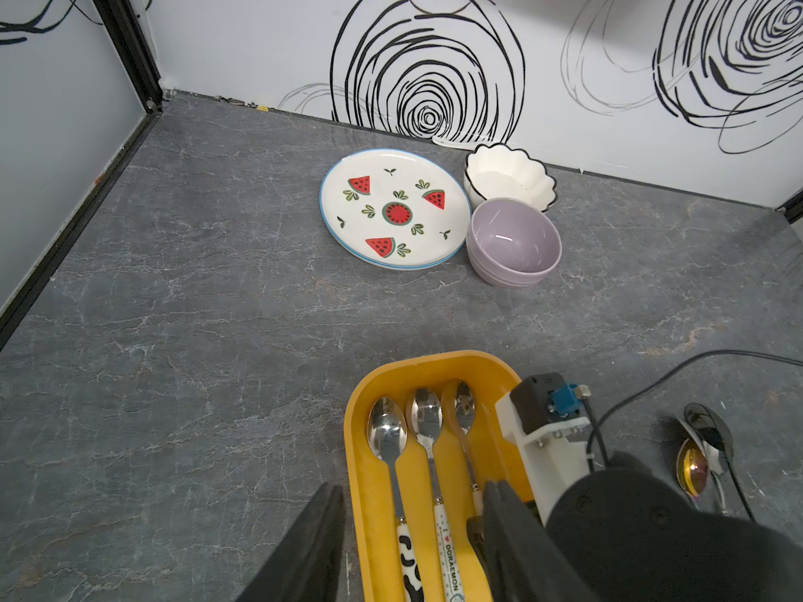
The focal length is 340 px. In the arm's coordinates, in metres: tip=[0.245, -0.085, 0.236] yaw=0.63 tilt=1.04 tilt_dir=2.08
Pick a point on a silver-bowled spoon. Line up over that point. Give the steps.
Silver-bowled spoon: pixel (463, 394)
Spot straight below the gripper: (364, 516)
Gap right in the image ≈ 0.096 m
Gap up in the image ≈ 0.100 m
Image right, in the arm's axes = (cos(yaw), sin(yaw)) = (cos(0.63), sin(0.63)) = (0.808, 0.589)
Image up, in the arm's axes = (-sin(yaw), cos(yaw)) = (-0.589, 0.808)
Move = gap right × image right + gap up × image up = 0.096 × (0.808, 0.589) + 0.100 × (-0.589, 0.808) = (0.019, 0.137) m
Goal = tip + move = (0.245, -0.085) + (0.019, 0.137) = (0.264, 0.052) m
Length of the move = √(0.019² + 0.137²) = 0.138 m
Lined up before moving (within 0.02 m)? 0.138 ≥ 0.02, so no
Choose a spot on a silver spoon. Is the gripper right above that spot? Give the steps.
Silver spoon: pixel (387, 423)
Spot straight below the gripper: (364, 516)
Gap right in the image ≈ 0.020 m
Gap up in the image ≈ 0.070 m
Image right, in the arm's axes = (cos(yaw), sin(yaw)) = (cos(0.63), sin(0.63)) = (0.808, 0.589)
Image up, in the arm's axes = (-sin(yaw), cos(yaw)) = (-0.589, 0.808)
Move = gap right × image right + gap up × image up = 0.020 × (0.808, 0.589) + 0.070 × (-0.589, 0.808) = (-0.025, 0.068) m
Goal = tip + move = (0.245, -0.085) + (-0.025, 0.068) = (0.220, -0.017) m
Length of the move = √((-0.025)² + 0.068²) = 0.072 m
Lined up (within 0.02 m)? 0.072 ≥ 0.02, so no
